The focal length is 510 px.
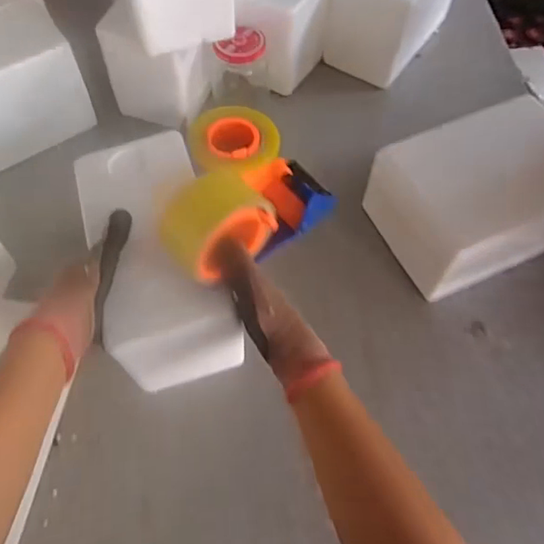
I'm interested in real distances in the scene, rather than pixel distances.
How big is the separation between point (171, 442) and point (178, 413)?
0.095ft

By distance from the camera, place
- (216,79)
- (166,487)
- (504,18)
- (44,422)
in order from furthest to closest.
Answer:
1. (504,18)
2. (216,79)
3. (166,487)
4. (44,422)

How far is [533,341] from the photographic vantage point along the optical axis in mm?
611

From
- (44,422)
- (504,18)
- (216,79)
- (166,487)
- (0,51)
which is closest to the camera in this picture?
(44,422)

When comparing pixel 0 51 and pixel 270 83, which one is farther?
pixel 270 83

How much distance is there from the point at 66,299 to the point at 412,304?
15.60 inches

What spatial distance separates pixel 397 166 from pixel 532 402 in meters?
0.292

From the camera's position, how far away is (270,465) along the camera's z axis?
0.538 metres

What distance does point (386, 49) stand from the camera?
73.5 cm

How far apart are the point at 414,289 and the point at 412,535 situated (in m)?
0.337

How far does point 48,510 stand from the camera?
20.30 inches

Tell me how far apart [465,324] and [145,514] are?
1.325ft

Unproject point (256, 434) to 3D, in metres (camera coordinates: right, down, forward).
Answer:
(-0.017, 0.165, 0.547)

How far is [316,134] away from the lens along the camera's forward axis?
79.5 centimetres

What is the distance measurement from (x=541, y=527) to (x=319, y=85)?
61.7 centimetres

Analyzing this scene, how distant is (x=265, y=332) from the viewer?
0.416 m

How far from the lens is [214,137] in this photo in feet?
2.191

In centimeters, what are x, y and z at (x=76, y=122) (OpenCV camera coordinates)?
(-27.9, -21.3, 69.8)

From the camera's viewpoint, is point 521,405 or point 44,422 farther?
point 521,405

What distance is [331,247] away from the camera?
631 millimetres

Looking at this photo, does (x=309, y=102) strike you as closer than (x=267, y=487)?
No

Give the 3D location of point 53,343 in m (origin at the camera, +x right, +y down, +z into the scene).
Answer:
(-0.154, 0.050, 0.357)

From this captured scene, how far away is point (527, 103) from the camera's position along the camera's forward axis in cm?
60.0
